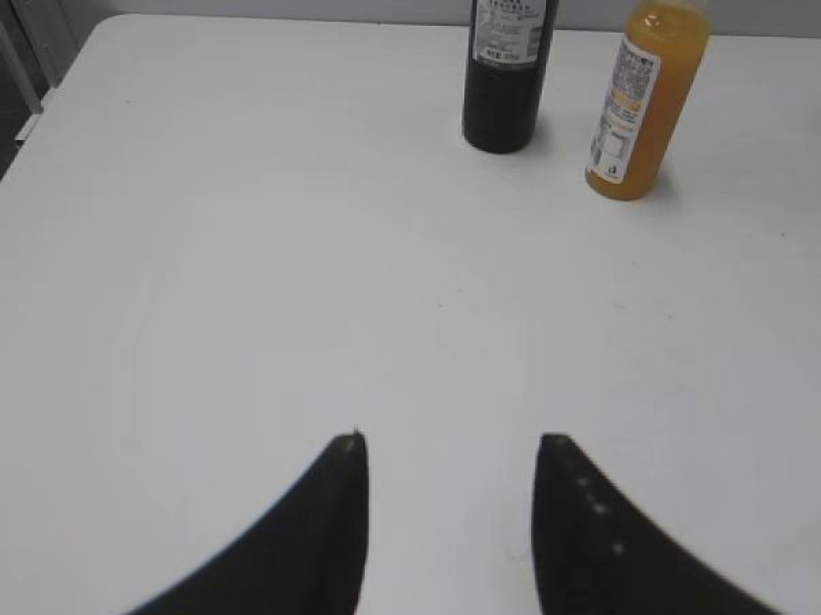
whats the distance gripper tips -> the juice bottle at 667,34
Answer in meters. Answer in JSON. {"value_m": 0.386}
